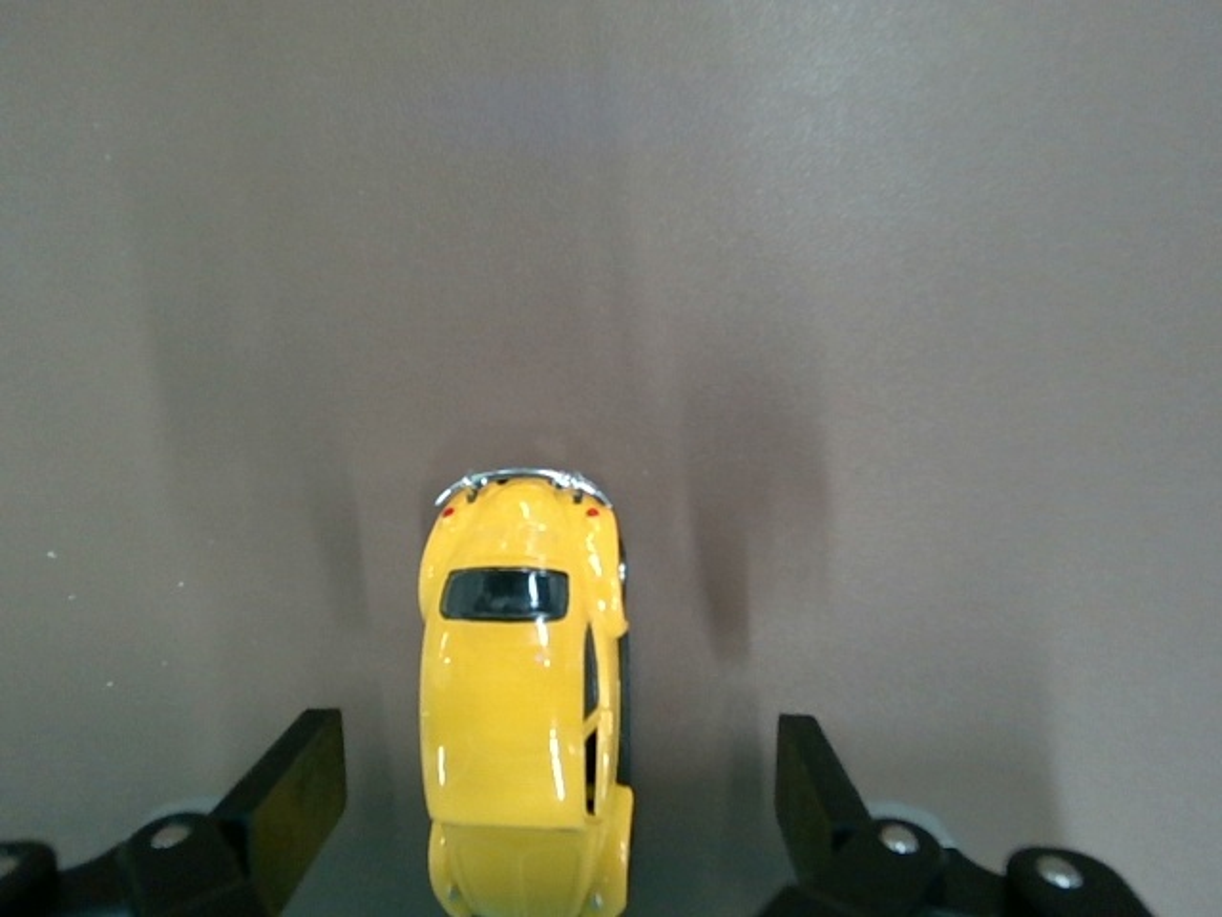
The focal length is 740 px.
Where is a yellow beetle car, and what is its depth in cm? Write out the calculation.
Position in the image: (524, 658)
Opposite edges: (421, 696), (625, 689)
Span in pixels = √((625 − 421)² + (696 − 689)²) = 204 px
Physical span ≈ 4.2 cm
Distance = focal length × physical span / span in pixels = 740 × 4.2 / 204 = 15.2 cm
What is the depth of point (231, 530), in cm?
18.3
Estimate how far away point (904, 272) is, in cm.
16.3
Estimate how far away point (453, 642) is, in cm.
14.4
